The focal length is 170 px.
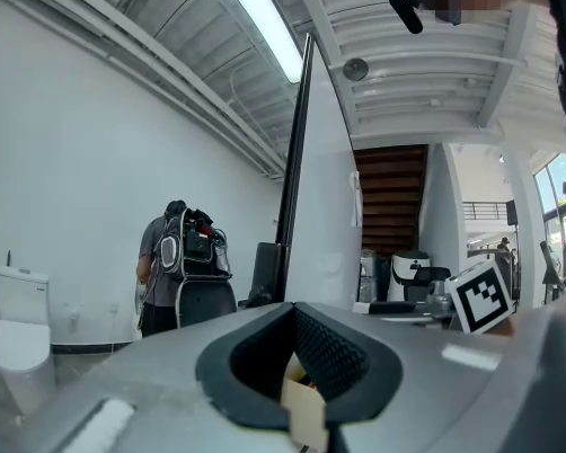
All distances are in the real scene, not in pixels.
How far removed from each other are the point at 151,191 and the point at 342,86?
2.216 meters

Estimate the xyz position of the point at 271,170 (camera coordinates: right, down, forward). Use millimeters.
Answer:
(-213, -995, 2925)

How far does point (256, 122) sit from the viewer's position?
2155 millimetres

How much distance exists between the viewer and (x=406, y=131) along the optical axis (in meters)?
1.557

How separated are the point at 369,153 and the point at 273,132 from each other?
146.7 cm

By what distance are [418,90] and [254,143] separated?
85.75 inches

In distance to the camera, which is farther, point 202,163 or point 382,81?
point 202,163

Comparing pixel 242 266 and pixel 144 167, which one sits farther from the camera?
pixel 242 266

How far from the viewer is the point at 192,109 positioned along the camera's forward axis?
161.0 centimetres

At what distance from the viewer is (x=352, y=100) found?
1.494 m

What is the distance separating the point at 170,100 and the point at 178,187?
110.3 centimetres

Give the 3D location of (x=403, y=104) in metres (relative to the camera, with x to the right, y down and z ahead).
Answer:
(1.395, -1.401, 1.435)

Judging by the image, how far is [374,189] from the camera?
8.488 feet

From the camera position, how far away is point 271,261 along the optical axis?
0.601 feet

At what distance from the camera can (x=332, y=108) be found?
1.445ft

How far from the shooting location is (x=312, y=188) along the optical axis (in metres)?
0.282

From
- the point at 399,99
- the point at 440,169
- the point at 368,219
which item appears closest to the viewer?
the point at 399,99

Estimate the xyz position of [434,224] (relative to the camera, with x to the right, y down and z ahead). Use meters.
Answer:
(2.223, 0.008, 2.006)

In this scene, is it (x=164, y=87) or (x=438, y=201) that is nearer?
(x=164, y=87)

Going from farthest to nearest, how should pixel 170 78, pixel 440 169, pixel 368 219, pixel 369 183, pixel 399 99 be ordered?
pixel 368 219, pixel 369 183, pixel 440 169, pixel 399 99, pixel 170 78

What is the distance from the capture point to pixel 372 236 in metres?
3.238

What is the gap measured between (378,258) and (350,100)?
93.26 inches

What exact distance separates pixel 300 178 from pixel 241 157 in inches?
104.22
